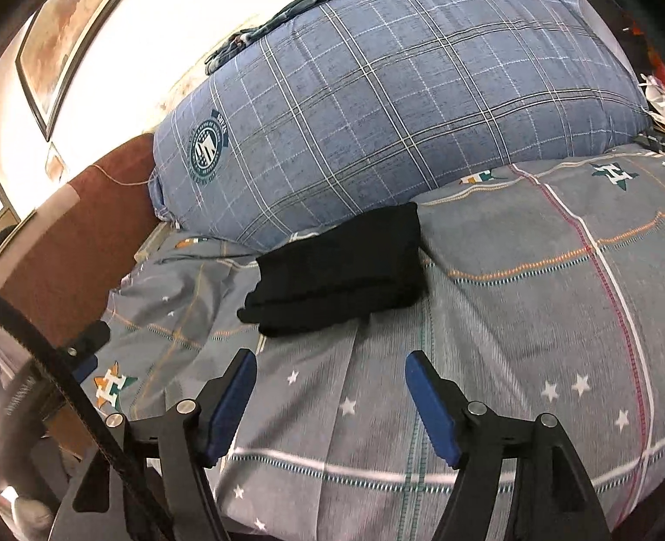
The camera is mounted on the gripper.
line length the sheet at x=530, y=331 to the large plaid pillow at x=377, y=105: 41.8 centimetres
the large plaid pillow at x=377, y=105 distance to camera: 40.2 centimetres
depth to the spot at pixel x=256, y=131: 47.3 centimetres
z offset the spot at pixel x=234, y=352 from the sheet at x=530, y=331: 17.5 centimetres
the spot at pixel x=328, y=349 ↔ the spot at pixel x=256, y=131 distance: 44.3 centimetres
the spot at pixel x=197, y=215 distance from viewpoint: 58.1 centimetres
